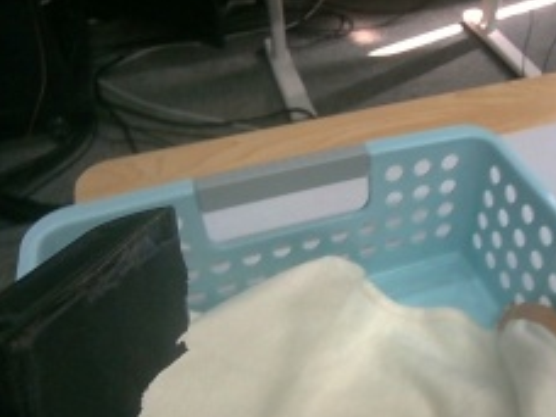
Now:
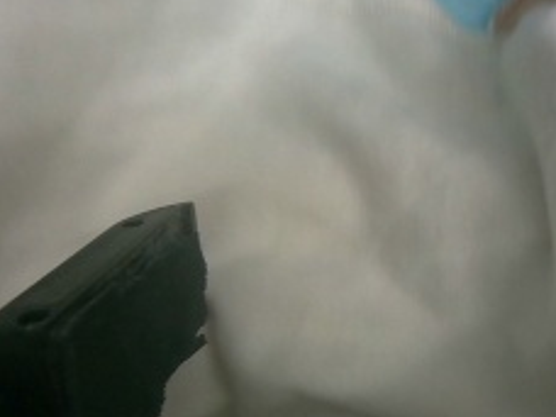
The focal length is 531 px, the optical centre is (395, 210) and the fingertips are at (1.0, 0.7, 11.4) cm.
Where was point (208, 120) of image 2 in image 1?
[354, 372]
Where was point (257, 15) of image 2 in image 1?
[375, 322]
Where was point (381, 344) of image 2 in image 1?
out of view
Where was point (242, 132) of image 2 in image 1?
[372, 378]
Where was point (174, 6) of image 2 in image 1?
[340, 319]
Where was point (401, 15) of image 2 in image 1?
[447, 321]
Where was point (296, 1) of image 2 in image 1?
[394, 314]
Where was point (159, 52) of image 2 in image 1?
[333, 340]
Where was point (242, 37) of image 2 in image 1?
[368, 333]
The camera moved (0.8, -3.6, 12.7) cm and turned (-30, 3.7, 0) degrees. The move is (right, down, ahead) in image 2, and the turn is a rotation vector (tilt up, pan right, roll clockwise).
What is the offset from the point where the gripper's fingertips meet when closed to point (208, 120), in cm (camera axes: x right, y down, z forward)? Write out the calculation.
Match in image 1: (354, 372)
Lens distortion: small
Corrected for the turn = (354, 372) rotated by (30, -3.7, 0) degrees = (320, 87)
Parallax in x = 320 - 208 = 112 px
Pixels from centre = 320 - 395 = -75 px
Depth = (focal length * move right - pixels from centre * move ahead) / parallax = (531 * 0.8 - (-75) * 12.7) / 112 = (424.8 - (-952.5)) / 112 = 1377.3 / 112 = 12.3 cm
Right of the camera = (x - centre x) * depth / focal length = (208 - 395) * 12.3 / 531 = -4.3 cm
Down from the camera = (y - centre y) * depth / focal length = (120 - 210) * 12.3 / 531 = -2.1 cm
Offset = (right, down, depth) - fingertips = (-4.3, -2.1, 12.3) - (1.0, 0.7, 11.4) = (-5.3, -2.8, 0.9) cm
Would closing now pinch that exact spot? no
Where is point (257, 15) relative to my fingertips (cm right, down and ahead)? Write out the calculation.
Match in image 1: (375, 322)
Lens distortion: small
Corrected for the turn = (375, 322) rotated by (30, -3.7, 0) degrees = (339, 36)
Parallax in x = 339 - 257 = 82 px
Pixels from centre = 339 - 395 = -56 px
Depth = (focal length * move right - pixels from centre * move ahead) / parallax = (531 * 0.8 - (-56) * 12.7) / 82 = (424.8 - (-711.2)) / 82 = 1136 / 82 = 13.9 cm
Right of the camera = (x - centre x) * depth / focal length = (257 - 395) * 13.9 / 531 = -3.6 cm
Down from the camera = (y - centre y) * depth / focal length = (15 - 210) * 13.9 / 531 = -5.1 cm
Offset = (right, down, depth) - fingertips = (-3.6, -5.1, 13.9) - (1.0, 0.7, 11.4) = (-4.6, -5.8, 2.5) cm
Would closing now pinch that exact spot? no
